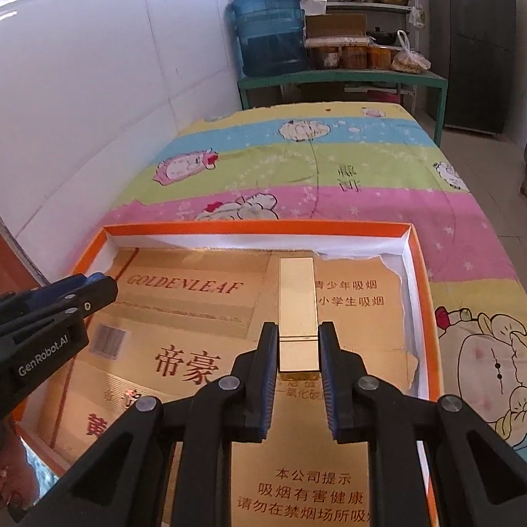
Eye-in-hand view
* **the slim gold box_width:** 0.7 inches
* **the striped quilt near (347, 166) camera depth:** 12.8 inches
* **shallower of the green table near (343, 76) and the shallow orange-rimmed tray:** The shallow orange-rimmed tray
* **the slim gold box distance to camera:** 4.9 inches
